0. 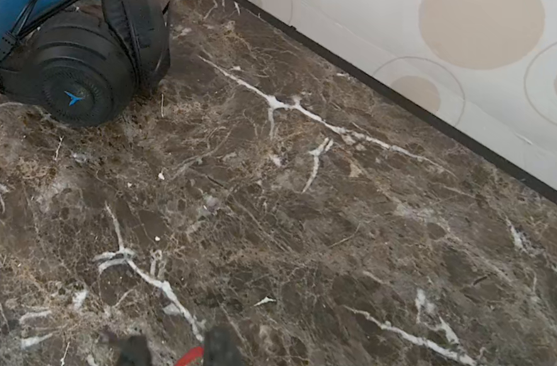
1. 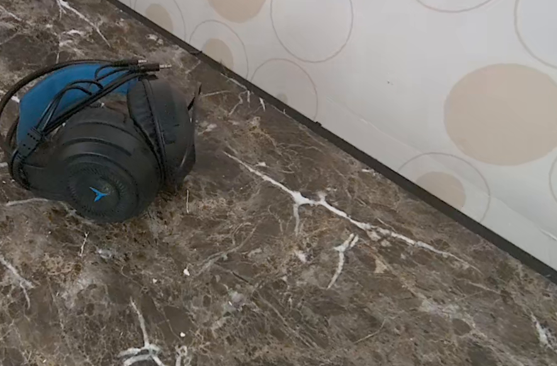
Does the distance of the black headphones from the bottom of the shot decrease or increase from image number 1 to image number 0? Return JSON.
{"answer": "increase"}
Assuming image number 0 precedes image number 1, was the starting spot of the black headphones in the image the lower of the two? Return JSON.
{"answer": "no"}
